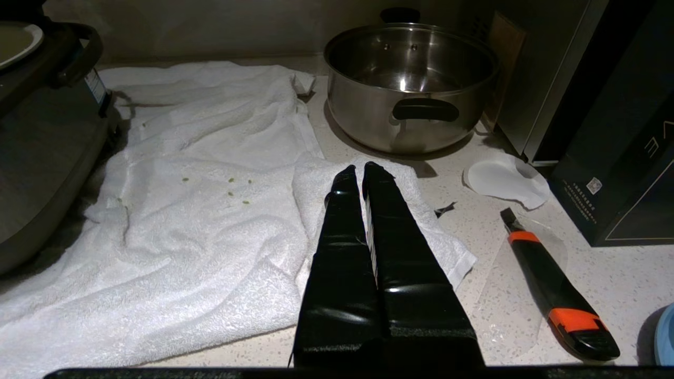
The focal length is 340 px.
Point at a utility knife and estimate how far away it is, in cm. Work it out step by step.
Location: (557, 295)
Edge pixels: (537, 302), (568, 278)
Apparent size = √((568 − 537)² + (302 − 278)²) = 39 px
Real size ≈ 3.8 cm
Distance = focal length × real size ÷ apparent size = 340 × 3.8 ÷ 39 = 33.1 cm
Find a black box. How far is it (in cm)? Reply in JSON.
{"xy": [622, 157], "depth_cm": 36.2}
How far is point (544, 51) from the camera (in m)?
0.412
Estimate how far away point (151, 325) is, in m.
0.313
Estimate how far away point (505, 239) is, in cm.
39.7
